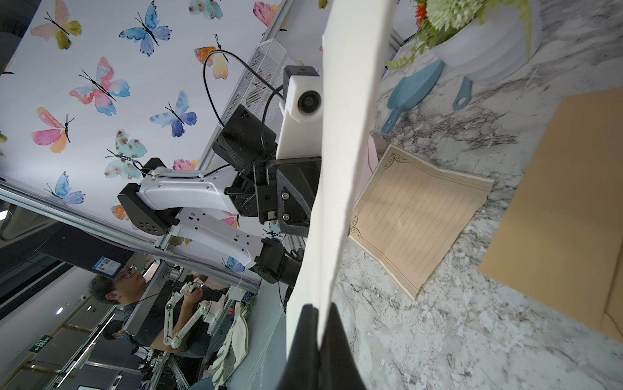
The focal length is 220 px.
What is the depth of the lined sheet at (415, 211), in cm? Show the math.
Actual size ≈ 16.8 cm
Edges: (371, 179), (454, 240)
Size in pixels = √((454 − 371)² + (240 − 179)²) = 103 px
Distance from the camera = focal length × actual size ÷ size in pixels = 220 × 16.8 ÷ 103 = 35.9 cm
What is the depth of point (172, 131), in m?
0.73
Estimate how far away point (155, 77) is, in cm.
69.0
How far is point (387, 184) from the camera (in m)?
0.41
